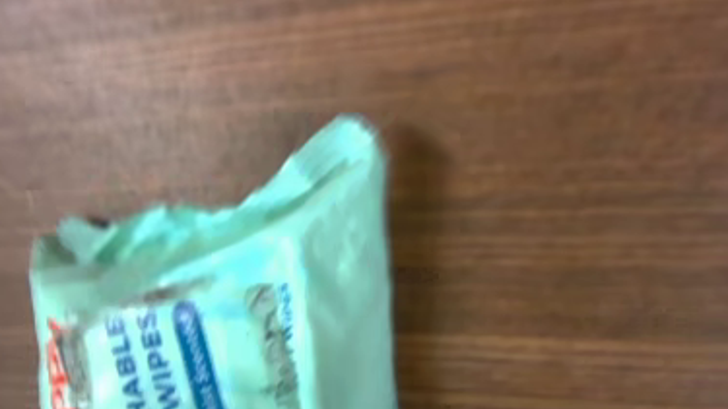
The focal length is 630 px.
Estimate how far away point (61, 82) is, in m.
0.14
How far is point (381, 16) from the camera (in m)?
0.12
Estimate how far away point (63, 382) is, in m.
0.11
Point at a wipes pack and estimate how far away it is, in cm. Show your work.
Position in the image: (212, 311)
Opposite edges: (42, 389), (391, 365)
Apparent size = √((391 − 42)² + (389 − 365)²) = 350 px
Physical size ≈ 6.3 cm
Distance from the camera = focal length × physical size / apparent size = 630 × 6.3 / 350 = 11.3 cm
